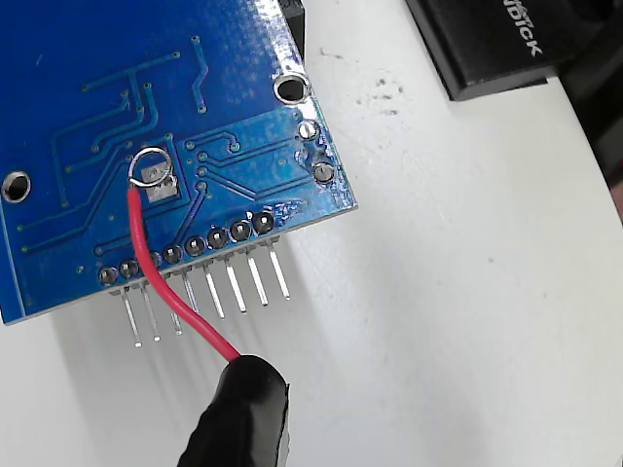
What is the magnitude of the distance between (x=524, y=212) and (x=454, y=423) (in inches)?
3.10

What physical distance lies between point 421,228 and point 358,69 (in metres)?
0.06

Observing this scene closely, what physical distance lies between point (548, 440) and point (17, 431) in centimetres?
18.8

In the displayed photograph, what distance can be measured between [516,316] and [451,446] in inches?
1.97

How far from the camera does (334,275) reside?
222 millimetres

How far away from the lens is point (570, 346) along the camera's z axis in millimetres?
221

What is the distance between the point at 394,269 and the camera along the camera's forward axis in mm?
224

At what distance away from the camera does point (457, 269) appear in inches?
8.87

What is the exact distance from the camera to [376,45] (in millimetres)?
244

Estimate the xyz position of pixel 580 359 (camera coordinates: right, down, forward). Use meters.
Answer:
(0.090, 0.044, 0.220)

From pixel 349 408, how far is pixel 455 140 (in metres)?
0.10

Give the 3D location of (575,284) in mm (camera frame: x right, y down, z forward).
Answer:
(89, 18, 227)

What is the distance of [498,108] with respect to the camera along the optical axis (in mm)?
241

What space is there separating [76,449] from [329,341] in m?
0.10

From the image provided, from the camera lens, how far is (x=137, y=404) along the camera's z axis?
0.686 feet

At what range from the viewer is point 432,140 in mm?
236

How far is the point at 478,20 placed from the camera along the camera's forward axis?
0.23 m

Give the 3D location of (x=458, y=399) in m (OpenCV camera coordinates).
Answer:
(0.043, 0.055, 0.215)
